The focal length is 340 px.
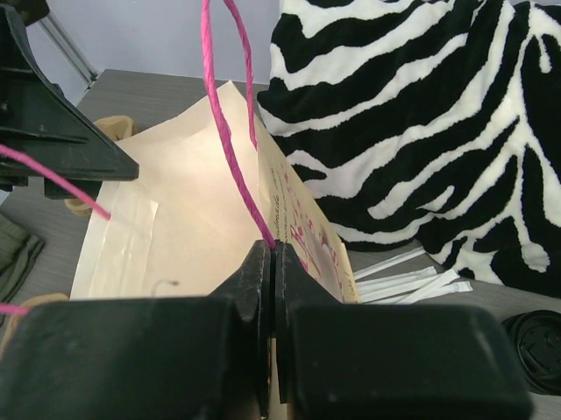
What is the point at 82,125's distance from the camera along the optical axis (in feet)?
0.730

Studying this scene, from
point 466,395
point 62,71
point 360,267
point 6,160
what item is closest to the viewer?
point 466,395

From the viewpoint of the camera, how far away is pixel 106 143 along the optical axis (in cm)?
22.8

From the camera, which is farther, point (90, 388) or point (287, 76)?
point (287, 76)

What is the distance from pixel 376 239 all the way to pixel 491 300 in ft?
0.570

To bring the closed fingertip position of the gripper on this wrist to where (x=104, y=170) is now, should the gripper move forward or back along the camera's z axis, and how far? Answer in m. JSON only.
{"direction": "forward", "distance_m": 0.076}

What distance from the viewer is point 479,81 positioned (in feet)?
1.262

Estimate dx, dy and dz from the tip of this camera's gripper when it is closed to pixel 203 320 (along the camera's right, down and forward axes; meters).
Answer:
(-0.005, -0.007, -0.115)

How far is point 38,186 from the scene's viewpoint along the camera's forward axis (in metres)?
0.697

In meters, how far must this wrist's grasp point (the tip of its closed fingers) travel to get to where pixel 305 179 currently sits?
0.351

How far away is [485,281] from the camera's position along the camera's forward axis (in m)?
0.476

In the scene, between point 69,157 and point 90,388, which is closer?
point 90,388

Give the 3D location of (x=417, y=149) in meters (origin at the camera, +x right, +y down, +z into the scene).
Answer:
(0.161, -0.072, 0.404)

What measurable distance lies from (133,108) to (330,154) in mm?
534

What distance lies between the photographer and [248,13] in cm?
61.3

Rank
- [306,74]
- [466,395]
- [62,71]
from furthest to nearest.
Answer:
[62,71], [306,74], [466,395]

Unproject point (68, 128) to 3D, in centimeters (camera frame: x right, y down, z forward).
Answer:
(-13.7, -5.2, 21.9)

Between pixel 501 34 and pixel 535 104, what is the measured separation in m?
0.089

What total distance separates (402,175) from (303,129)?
0.486ft

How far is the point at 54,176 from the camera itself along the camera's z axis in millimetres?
210

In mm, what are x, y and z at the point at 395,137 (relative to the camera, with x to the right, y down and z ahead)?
(140, -88, 420)

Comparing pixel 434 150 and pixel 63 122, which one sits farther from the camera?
pixel 434 150

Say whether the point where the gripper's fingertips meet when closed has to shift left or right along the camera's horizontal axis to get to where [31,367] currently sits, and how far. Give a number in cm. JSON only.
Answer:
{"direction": "left", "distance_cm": 2.0}

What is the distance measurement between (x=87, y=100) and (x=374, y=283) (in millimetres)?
769

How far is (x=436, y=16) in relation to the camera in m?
0.416

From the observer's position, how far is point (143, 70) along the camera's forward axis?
0.832 meters

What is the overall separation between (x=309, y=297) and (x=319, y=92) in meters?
0.398
